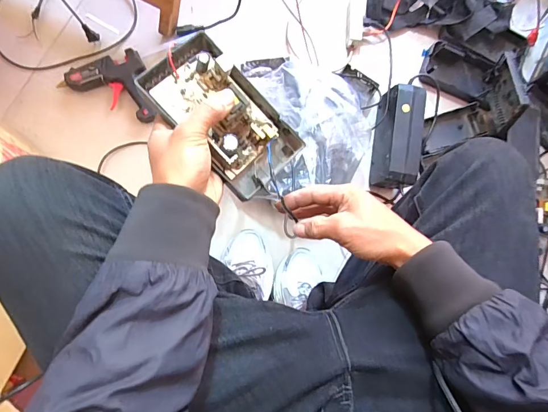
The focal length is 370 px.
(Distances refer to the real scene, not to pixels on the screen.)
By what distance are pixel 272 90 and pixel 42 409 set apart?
0.618 m

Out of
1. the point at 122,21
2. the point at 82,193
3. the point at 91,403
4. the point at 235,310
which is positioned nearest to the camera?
the point at 91,403

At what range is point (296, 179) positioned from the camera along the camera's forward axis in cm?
72.5

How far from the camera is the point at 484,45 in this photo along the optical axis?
87.0 centimetres

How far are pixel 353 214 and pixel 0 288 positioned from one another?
0.333 m

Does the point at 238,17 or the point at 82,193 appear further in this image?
the point at 238,17

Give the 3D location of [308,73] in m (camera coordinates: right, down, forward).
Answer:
(0.076, -0.286, 0.803)

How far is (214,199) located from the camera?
0.368 metres

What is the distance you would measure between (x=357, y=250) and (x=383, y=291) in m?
0.072

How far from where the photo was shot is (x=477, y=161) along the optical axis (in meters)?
0.456

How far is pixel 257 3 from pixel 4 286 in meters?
0.773

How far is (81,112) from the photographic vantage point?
0.789 m

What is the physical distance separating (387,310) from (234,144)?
0.807 feet

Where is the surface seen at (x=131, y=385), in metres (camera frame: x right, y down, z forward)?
(-0.098, 0.123, 0.254)

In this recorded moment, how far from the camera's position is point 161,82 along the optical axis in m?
0.393

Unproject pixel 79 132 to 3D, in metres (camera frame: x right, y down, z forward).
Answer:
(-0.410, -0.154, 0.783)

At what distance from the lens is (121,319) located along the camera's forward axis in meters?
0.273

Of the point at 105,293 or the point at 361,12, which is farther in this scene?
the point at 361,12

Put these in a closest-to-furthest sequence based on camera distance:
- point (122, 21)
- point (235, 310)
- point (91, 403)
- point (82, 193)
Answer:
point (91, 403) → point (82, 193) → point (235, 310) → point (122, 21)

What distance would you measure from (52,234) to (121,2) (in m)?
0.706

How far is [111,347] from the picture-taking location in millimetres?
264

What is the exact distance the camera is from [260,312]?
0.378m

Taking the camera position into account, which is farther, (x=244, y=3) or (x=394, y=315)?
(x=244, y=3)
